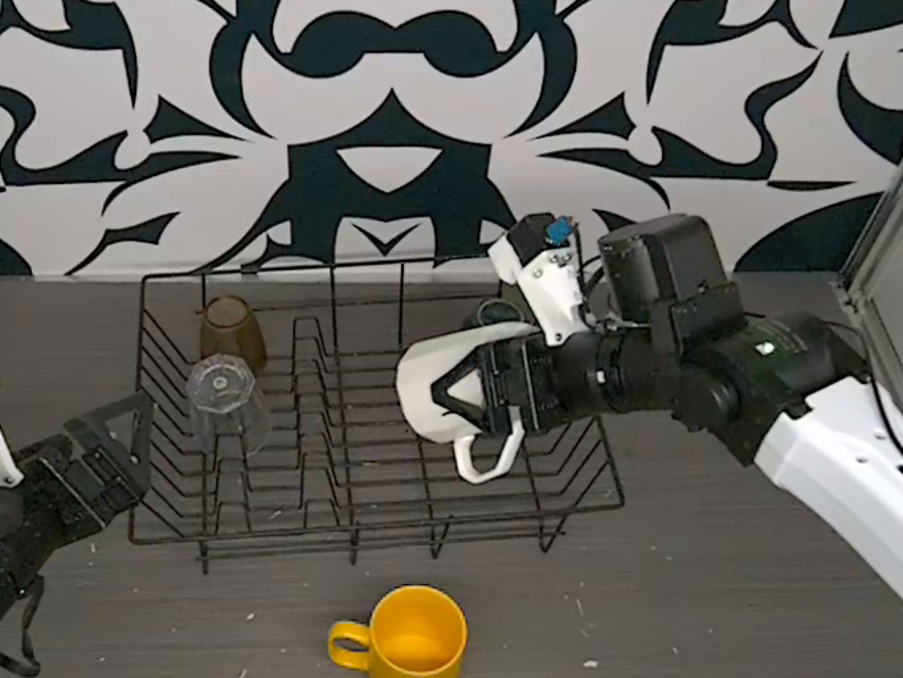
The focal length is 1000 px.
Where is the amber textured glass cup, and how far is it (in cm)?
(229, 329), 105.8 cm
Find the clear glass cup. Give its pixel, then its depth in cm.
(224, 389), 98.4 cm
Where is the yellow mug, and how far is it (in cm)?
(412, 644), 91.8 cm
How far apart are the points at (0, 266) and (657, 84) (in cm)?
80.9
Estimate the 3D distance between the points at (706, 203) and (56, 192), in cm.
77.6
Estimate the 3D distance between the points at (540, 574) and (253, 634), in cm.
28.9
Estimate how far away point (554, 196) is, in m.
1.190
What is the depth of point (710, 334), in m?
0.599
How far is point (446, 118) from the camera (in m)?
1.116
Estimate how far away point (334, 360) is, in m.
1.146
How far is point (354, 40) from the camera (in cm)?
103.9
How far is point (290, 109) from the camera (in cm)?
110.4
